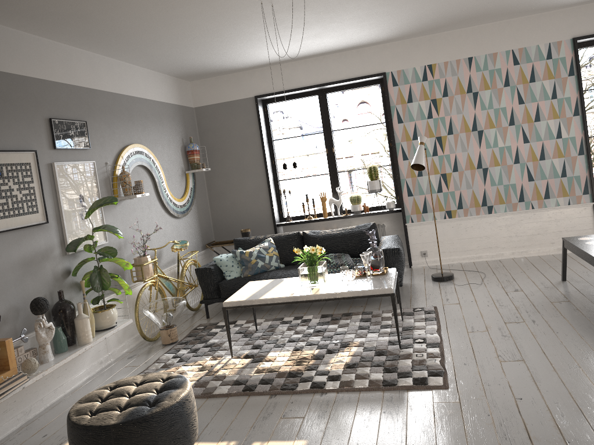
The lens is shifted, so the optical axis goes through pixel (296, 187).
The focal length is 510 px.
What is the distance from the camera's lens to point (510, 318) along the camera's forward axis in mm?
4403

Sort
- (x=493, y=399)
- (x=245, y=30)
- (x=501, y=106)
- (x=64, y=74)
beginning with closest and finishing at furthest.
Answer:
(x=493, y=399), (x=64, y=74), (x=245, y=30), (x=501, y=106)

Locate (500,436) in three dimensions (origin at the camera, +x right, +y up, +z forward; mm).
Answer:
(1072, -1311, 2698)

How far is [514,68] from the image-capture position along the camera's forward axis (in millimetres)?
6436

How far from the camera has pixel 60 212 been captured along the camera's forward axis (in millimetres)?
4405

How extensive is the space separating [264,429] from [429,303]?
258 cm

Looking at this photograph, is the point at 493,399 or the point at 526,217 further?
the point at 526,217

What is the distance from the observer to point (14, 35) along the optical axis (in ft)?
13.7

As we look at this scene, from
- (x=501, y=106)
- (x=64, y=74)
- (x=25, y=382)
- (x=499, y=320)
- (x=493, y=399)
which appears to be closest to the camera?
(x=493, y=399)

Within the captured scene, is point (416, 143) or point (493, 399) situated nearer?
point (493, 399)

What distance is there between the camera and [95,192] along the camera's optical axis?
4901 mm

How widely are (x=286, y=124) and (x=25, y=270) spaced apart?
35307mm

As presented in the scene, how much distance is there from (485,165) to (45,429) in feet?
18.1

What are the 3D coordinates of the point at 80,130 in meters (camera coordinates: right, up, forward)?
(-2.03, 0.53, 4.81)

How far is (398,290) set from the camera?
4.70 meters

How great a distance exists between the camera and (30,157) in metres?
4.14

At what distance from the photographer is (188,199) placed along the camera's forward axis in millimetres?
6778

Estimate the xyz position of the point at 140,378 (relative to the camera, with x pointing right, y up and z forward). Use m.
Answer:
(-1.02, -1.25, 3.35)

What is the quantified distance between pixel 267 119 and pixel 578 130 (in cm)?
405

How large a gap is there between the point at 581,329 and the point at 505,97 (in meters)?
3.41

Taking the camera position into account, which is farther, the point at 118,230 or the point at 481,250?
the point at 481,250

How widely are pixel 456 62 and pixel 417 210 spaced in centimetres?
198

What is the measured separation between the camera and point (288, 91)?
707cm
